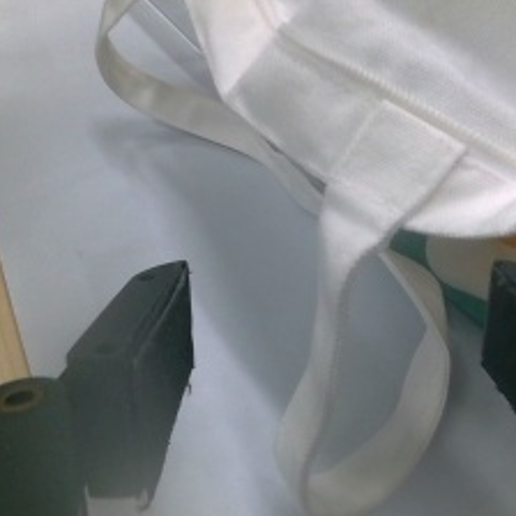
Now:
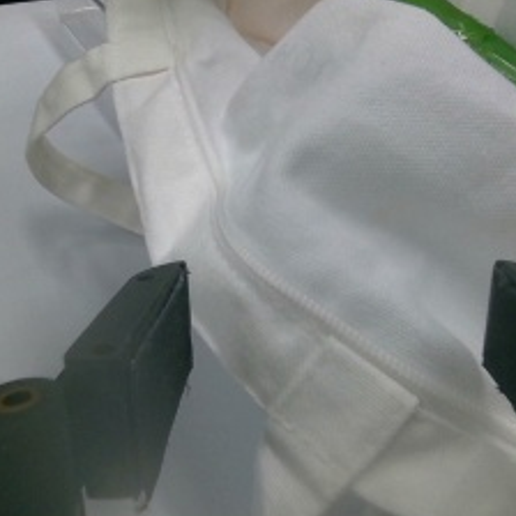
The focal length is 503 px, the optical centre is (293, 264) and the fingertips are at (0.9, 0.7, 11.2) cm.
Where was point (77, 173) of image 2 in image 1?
[139, 80]
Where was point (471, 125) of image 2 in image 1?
out of view
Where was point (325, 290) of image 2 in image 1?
[379, 61]
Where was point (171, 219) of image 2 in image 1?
[236, 62]
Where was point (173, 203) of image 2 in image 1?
[238, 51]
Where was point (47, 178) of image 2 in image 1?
[112, 81]
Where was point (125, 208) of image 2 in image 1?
[185, 110]
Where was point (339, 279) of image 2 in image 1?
[392, 50]
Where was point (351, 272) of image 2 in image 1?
[402, 44]
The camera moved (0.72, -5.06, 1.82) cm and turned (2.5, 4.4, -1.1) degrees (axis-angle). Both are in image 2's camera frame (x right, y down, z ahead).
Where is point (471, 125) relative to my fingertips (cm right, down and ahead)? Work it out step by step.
Match in image 1: out of view, so can't triangulate
Estimated depth ≈ 10.1 cm
Right of the camera = (x − centre x) × depth ÷ focal length = (471 − 293) × 10.1 ÷ 503 = 3.6 cm
Down from the camera = (y − centre y) × depth ÷ focal length = (125 − 264) × 10.1 ÷ 503 = -2.8 cm
From the fingertips = (right, down, depth) − fingertips = (3.6, -2.8, 10.1) − (0.9, 0.7, 11.2) = (2.7, -3.5, -1.1) cm
Would closing now pinch that exact spot? no
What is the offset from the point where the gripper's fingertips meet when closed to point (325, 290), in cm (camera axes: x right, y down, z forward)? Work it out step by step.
Match in image 1: (379, 61)
Lens distortion: small
Corrected for the turn = (379, 61) rotated by (-2.5, -4.4, 1.1) degrees = (342, 89)
Shift in y = 89 − 290 = -201 px
Pixels from centre = 89 − 264 = -175 px
Depth = (focal length × move down − pixels from centre × move ahead) ÷ shift = (503 × (-5.06) − (-175) × 1.82) ÷ (-201) = (-2545.18 − (-318.5)) ÷ (-201) = -2226.68 ÷ (-201) = 11.1 cm
Right of the camera = (x − centre x) × depth ÷ focal length = (325 − 293) × 11.1 ÷ 503 = 0.7 cm
Down from the camera = (y − centre y) × depth ÷ focal length = (290 − 264) × 11.1 ÷ 503 = 0.6 cm
From the fingertips = (right, down, depth) − fingertips = (0.7, 0.6, 11.1) − (0.9, 0.7, 11.2) = (-0.2, -0.1, -0.1) cm
Would closing now pinch that exact spot? yes
